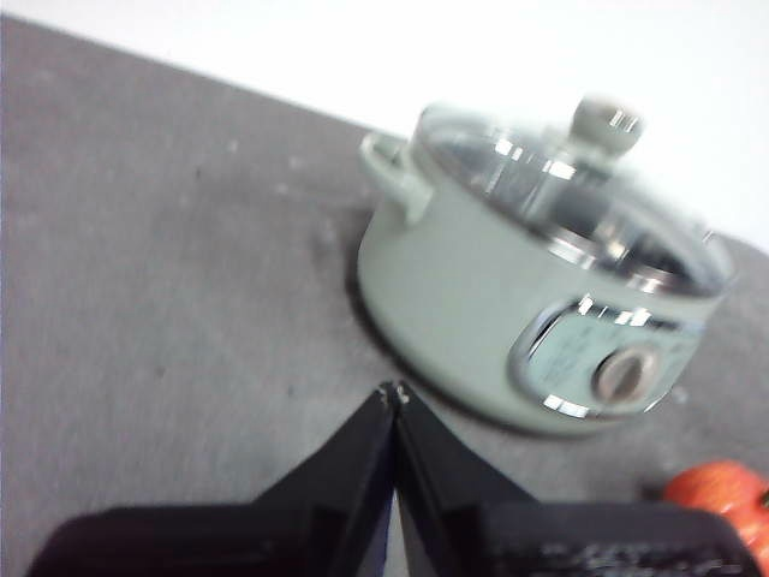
Quick check: width of the knob at (x=626, y=375) in centimeters?
3.7 cm

Give me the range from the camera to the knob at (x=626, y=375). I need it in centimeters.
31.1 cm

